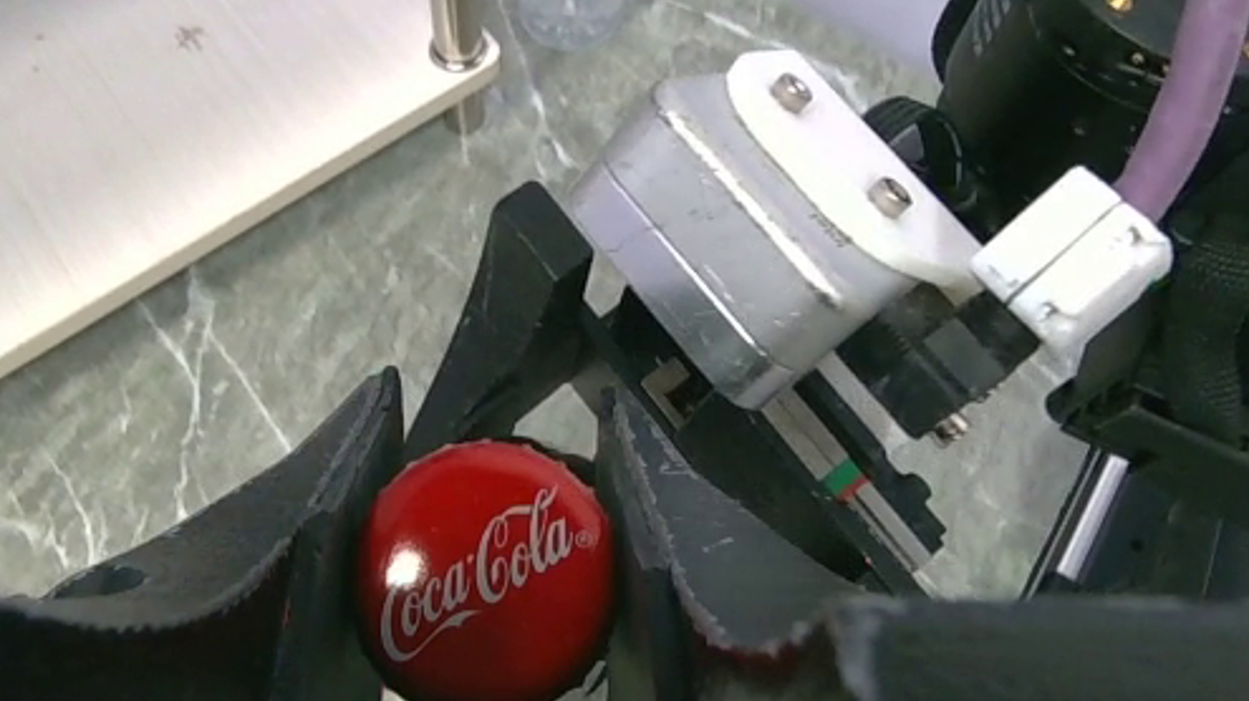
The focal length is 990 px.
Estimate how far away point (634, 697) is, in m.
0.094
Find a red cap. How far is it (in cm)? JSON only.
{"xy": [488, 558], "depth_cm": 9.9}
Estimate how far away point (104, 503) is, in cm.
48.2
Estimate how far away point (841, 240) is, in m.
0.124
